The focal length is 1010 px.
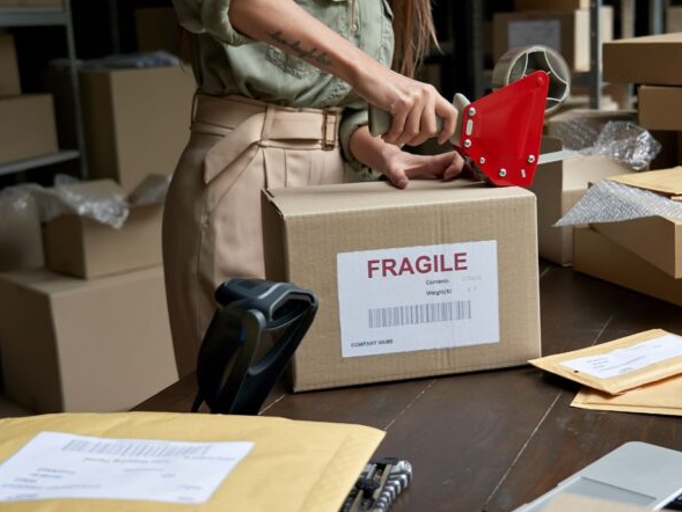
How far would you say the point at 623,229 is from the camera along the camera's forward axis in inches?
49.8

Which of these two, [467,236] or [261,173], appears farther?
[261,173]

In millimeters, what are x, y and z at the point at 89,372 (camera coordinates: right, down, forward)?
(-633, 293, 2573)

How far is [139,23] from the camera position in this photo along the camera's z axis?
11.2ft

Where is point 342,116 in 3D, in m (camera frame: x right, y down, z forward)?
(0.00, -0.20, 1.43)

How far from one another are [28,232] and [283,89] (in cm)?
178

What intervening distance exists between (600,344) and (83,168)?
2314 mm

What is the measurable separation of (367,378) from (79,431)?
14.3 inches

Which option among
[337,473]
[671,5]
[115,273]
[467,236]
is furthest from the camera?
[671,5]

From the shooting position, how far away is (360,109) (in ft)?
4.69

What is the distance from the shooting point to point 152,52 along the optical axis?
10.4 ft

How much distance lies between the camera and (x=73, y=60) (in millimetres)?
3052

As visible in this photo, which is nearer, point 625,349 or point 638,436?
point 638,436

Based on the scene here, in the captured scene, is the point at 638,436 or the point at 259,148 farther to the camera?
the point at 259,148

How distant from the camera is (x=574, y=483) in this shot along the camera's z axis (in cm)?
78

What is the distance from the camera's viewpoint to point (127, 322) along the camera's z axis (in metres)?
2.63

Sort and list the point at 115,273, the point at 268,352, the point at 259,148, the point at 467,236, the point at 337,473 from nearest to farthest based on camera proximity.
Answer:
the point at 337,473
the point at 268,352
the point at 467,236
the point at 259,148
the point at 115,273

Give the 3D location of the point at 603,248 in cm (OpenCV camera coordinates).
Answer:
(36, -1, 137)

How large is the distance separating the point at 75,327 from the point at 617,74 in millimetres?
1517

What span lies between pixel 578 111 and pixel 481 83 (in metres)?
1.35

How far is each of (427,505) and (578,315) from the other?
0.53m

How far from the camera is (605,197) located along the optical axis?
1.30 m

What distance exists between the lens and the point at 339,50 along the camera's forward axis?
1151 millimetres
